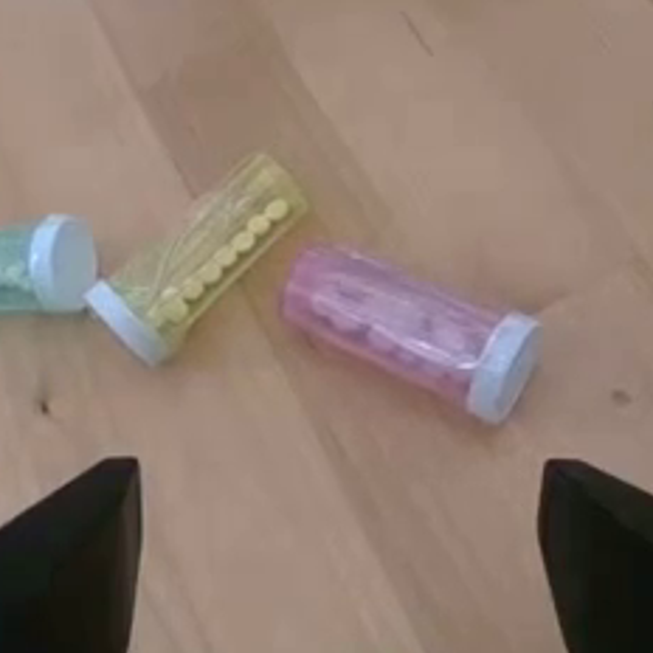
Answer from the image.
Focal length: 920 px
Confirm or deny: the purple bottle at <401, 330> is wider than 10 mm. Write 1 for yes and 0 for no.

1

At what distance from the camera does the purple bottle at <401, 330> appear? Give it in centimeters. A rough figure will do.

22 cm.

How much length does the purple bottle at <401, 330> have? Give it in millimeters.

64 mm.

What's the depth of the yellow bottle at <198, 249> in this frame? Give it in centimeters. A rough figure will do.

25 cm.

